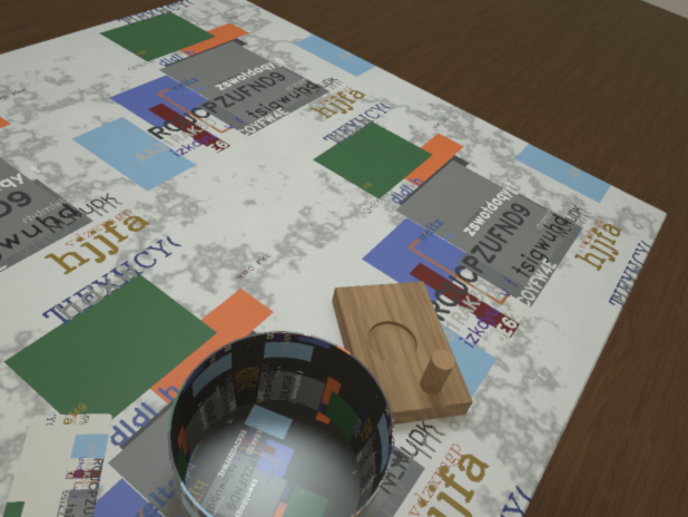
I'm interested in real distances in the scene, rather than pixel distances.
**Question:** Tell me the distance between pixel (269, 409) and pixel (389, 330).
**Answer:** 12.4 centimetres

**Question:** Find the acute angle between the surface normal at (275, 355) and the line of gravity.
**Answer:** 87 deg

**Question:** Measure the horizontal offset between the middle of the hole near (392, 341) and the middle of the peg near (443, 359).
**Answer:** 5.0 centimetres

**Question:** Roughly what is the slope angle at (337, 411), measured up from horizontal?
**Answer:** 83 deg

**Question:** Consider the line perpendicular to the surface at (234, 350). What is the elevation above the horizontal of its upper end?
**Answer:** 1 deg

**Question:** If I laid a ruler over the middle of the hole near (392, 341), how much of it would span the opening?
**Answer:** 4.4 centimetres

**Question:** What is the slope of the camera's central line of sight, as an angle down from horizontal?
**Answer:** 45 deg

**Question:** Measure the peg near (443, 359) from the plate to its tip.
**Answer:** 3.7 centimetres

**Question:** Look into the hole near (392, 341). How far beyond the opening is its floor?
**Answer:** 0.5 centimetres

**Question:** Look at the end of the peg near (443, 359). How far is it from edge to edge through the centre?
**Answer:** 1.8 centimetres

